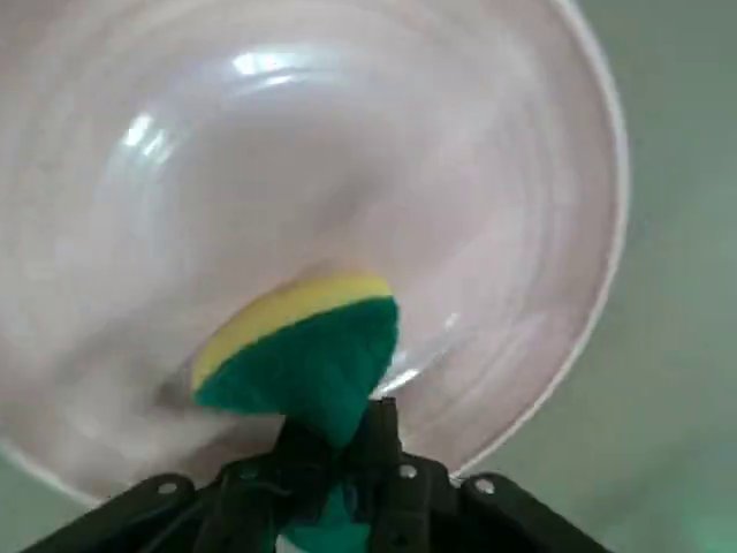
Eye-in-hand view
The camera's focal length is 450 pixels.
the sponge est. width = 5.5 cm.
